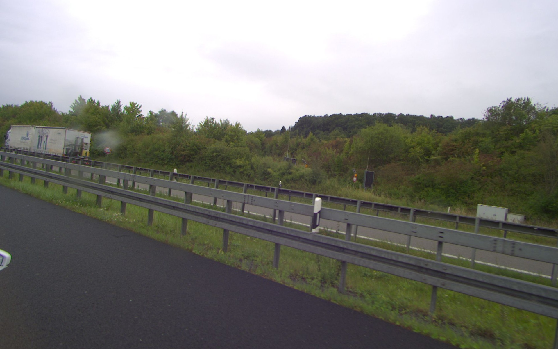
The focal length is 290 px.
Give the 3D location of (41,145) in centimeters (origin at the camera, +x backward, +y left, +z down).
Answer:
(-3359, 2801, -417)

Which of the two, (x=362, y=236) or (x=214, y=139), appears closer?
(x=362, y=236)

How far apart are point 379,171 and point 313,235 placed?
45580mm

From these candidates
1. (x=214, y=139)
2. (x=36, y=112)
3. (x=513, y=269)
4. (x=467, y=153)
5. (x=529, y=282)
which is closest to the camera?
(x=529, y=282)

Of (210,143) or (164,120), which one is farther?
(164,120)

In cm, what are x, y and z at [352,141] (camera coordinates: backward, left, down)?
(-6376, -1605, -869)

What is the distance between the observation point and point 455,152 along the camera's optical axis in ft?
139

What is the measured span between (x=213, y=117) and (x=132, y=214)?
90.9ft

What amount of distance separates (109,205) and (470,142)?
45.7 m

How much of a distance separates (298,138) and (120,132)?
4714 centimetres

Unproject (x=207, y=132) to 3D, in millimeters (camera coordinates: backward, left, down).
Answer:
(-34084, 8639, -5665)

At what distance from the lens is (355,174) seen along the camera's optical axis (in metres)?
41.8

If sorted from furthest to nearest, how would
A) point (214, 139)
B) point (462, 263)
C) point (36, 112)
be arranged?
point (36, 112), point (214, 139), point (462, 263)

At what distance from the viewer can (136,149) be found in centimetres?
3894

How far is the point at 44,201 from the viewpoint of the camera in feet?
28.3

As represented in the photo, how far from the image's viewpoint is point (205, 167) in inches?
1203

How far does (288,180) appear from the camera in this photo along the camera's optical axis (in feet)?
79.4

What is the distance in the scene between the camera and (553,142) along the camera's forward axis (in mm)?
28496

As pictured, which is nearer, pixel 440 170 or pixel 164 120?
pixel 440 170

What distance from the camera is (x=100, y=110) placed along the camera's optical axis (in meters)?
47.4

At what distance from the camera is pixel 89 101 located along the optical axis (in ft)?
192

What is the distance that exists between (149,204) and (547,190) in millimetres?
36410

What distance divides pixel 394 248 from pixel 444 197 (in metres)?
33.5
